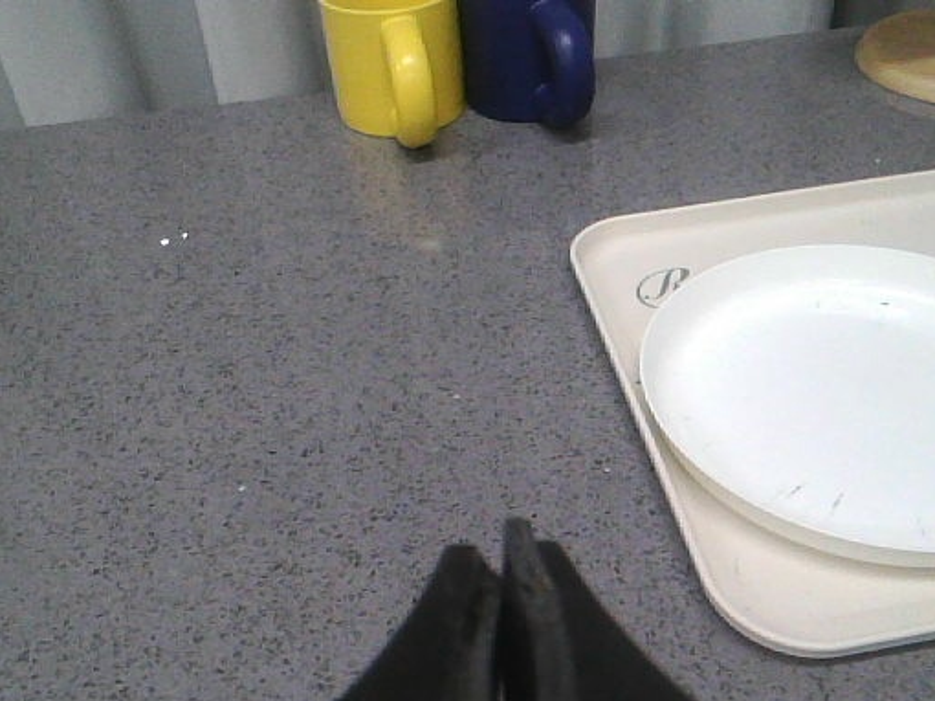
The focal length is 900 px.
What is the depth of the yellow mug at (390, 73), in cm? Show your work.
Physical span ≈ 8.3 cm
Opposite edges: (332, 73), (462, 73)
Span in the image = 462 - 332 = 130 px
Distance = focal length × physical span / span in the image = 900 × 8.3 / 130 = 57.5 cm
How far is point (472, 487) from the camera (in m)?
0.358
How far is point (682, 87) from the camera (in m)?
0.623
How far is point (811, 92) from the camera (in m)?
0.604
